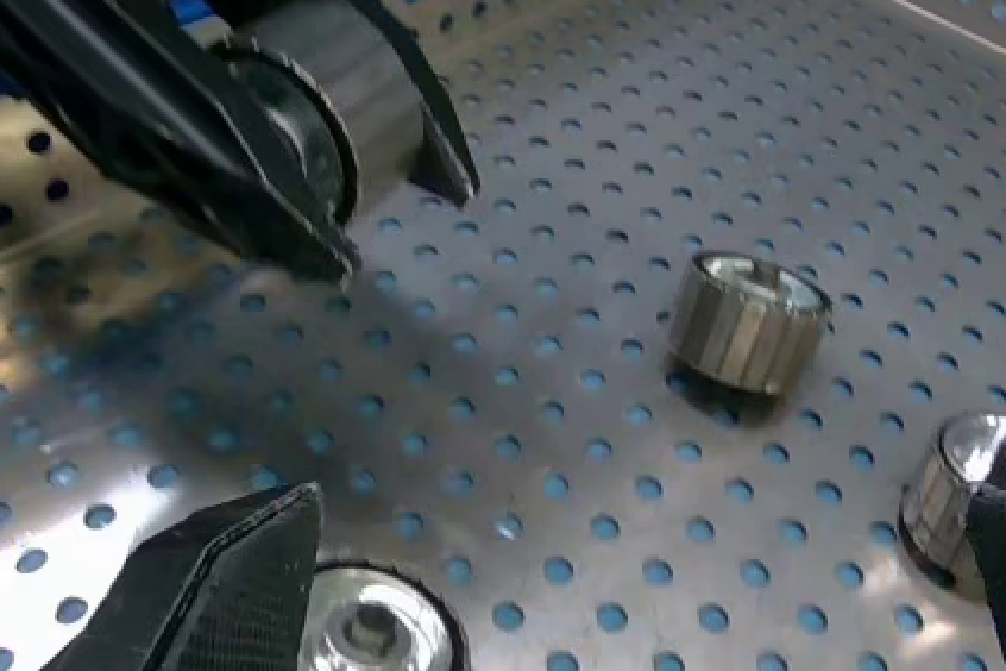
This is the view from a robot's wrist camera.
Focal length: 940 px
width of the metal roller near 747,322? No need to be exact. 3 centimeters
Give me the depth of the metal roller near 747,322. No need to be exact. 21 centimeters
